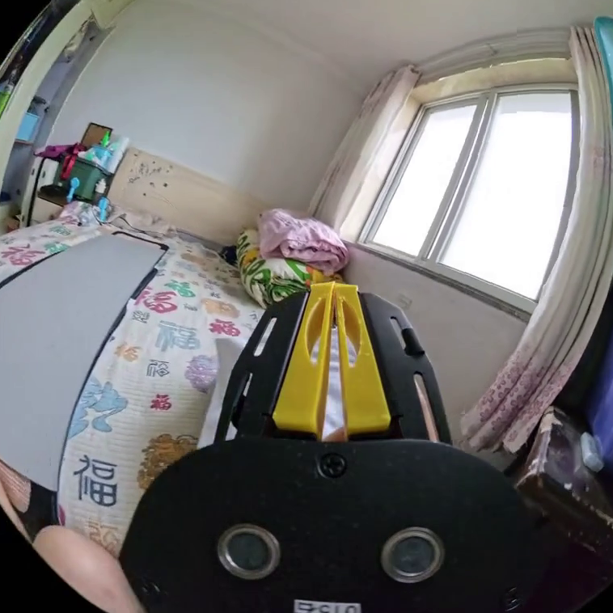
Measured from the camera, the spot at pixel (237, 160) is 313 cm away.
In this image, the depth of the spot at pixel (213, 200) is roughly 327 cm.
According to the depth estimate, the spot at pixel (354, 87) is 301 cm from the camera.
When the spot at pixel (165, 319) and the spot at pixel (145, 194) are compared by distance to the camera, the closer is the spot at pixel (165, 319).
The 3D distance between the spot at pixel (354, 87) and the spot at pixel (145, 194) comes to 408 cm.
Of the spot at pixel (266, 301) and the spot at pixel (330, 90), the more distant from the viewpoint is the spot at pixel (330, 90).
